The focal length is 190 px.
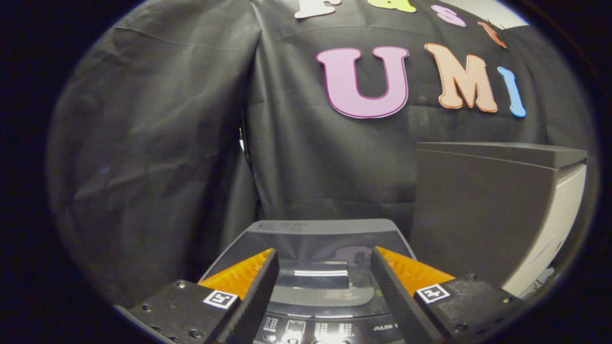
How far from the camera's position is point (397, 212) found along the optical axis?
0.538 m

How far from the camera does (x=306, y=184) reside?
23.07 inches

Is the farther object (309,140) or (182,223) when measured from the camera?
(309,140)

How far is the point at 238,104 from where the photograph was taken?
492 mm

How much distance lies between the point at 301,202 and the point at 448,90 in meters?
0.641

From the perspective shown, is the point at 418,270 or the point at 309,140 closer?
the point at 418,270

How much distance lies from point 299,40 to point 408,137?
517mm

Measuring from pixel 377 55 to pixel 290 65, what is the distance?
278 mm

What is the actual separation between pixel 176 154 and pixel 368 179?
50.9 cm

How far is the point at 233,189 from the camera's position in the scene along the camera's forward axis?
0.490m

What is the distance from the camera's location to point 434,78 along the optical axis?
1.356 feet

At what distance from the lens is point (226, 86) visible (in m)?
0.428

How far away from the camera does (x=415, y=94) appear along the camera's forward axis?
0.449m

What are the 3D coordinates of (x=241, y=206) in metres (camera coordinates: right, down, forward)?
(-0.182, 0.108, 0.496)

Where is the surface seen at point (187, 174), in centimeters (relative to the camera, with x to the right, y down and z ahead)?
(-24.6, 0.4, 33.3)

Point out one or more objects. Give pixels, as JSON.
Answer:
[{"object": "washing machine", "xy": [321, 305]}]

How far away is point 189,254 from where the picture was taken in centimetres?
29.6

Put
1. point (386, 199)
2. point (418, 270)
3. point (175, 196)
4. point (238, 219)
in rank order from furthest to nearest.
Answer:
point (386, 199) > point (238, 219) > point (175, 196) > point (418, 270)
